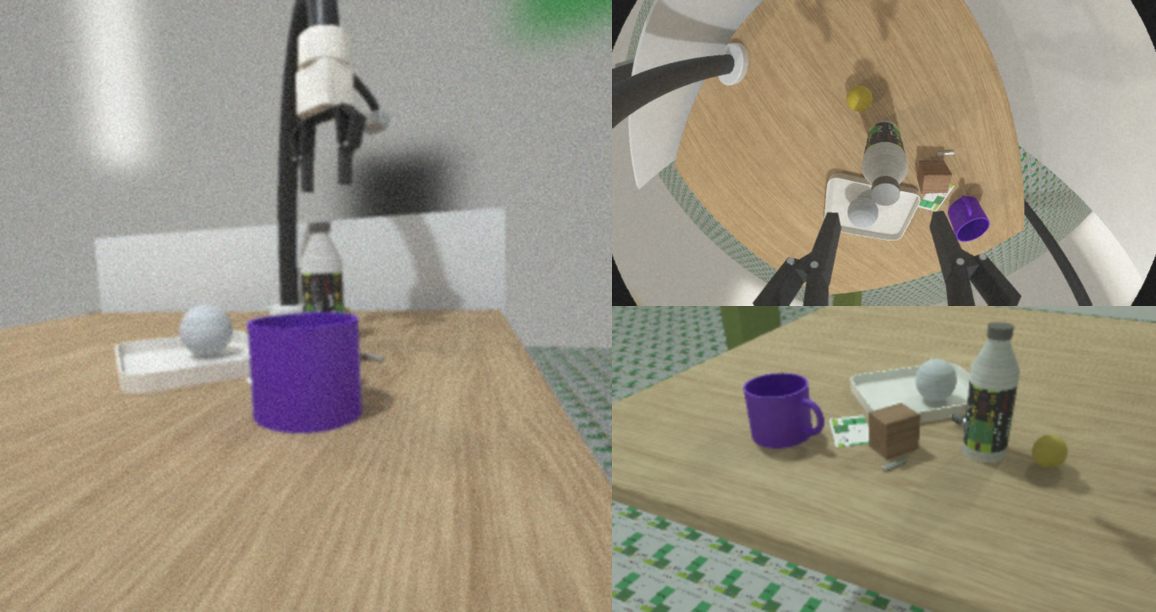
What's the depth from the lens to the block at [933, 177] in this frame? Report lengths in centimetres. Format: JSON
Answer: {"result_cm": 31.1}
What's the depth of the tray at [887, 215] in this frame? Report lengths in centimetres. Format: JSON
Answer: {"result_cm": 42.2}
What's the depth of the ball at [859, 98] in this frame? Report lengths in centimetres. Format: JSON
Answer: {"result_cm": 26.0}
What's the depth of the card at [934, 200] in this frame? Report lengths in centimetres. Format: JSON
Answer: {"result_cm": 40.4}
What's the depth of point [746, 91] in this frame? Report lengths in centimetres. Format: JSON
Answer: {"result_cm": 28.2}
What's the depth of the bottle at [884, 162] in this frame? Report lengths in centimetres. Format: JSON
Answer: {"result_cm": 20.0}
